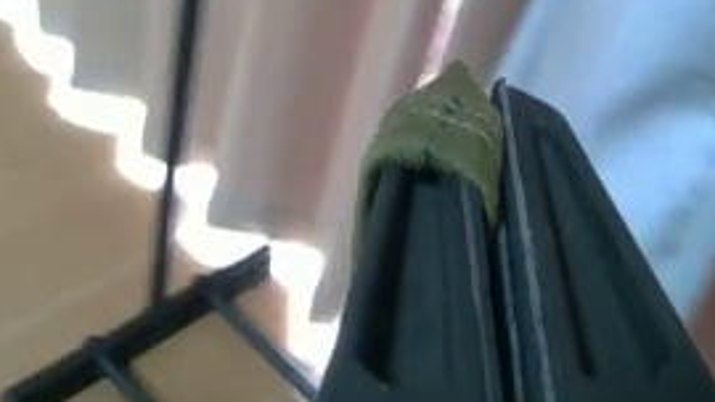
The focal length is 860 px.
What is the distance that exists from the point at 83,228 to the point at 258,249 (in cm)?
21.8

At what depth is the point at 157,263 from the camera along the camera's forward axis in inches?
41.90

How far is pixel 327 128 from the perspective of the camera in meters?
0.907

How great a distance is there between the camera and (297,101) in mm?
901

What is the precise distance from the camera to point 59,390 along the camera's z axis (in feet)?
3.070

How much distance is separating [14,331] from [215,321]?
0.218 meters

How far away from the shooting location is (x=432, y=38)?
2.488 feet

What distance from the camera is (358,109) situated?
857 millimetres

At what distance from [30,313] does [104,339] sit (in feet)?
0.326

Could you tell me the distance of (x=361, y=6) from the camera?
78.0 cm

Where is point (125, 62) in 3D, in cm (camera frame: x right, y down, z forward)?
(-30.1, -18.4, 114.5)

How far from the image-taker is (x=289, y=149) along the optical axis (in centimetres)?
95.8

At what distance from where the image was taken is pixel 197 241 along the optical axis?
1104 mm

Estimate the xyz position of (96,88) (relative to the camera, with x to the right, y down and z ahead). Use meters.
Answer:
(-0.357, -0.157, 1.209)

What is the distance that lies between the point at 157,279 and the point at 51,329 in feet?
0.420

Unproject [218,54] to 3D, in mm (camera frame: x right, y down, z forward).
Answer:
(-163, -176, 1033)
